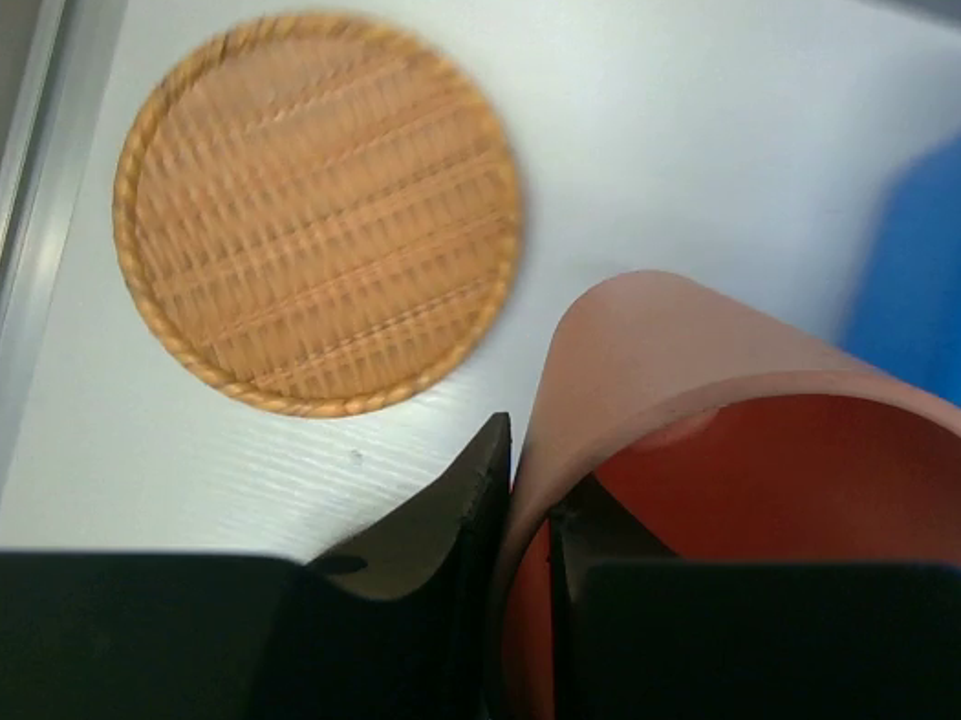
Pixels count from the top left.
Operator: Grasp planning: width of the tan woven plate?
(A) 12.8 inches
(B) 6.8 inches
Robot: (B)
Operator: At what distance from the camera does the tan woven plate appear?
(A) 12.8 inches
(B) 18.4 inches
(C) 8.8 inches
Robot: (A)
